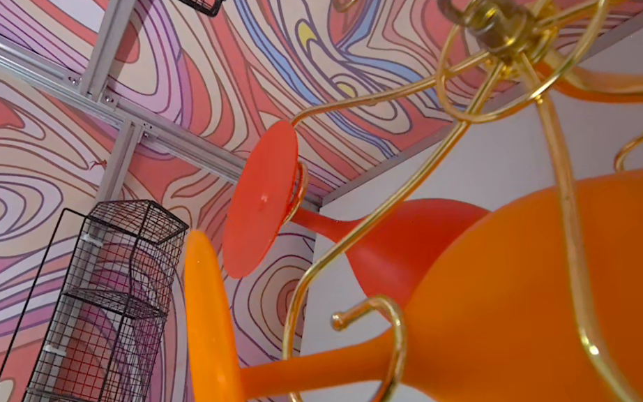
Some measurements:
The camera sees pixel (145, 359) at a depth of 667 mm.
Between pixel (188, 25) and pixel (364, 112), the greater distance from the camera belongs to pixel (364, 112).
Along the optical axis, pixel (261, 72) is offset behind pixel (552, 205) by 543 mm.
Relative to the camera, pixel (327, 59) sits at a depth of 652 mm.
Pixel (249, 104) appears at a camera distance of 742 mm.
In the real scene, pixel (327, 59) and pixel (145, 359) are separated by 487 mm, point to point.
